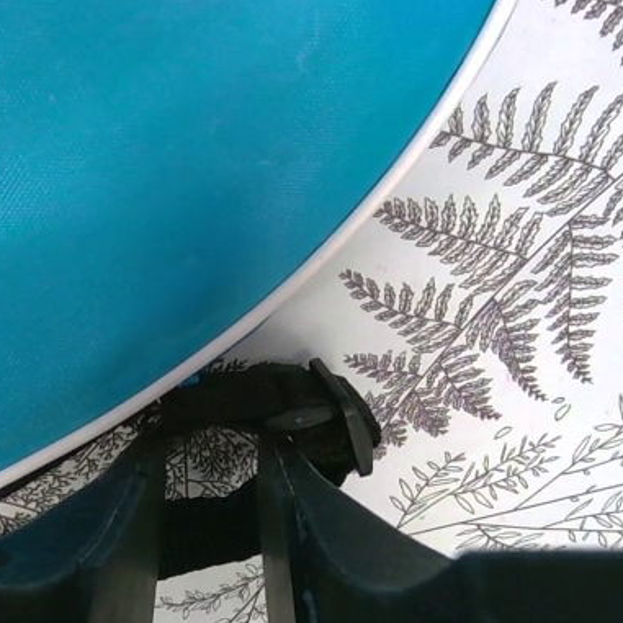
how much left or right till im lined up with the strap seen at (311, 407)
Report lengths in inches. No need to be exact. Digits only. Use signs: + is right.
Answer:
1
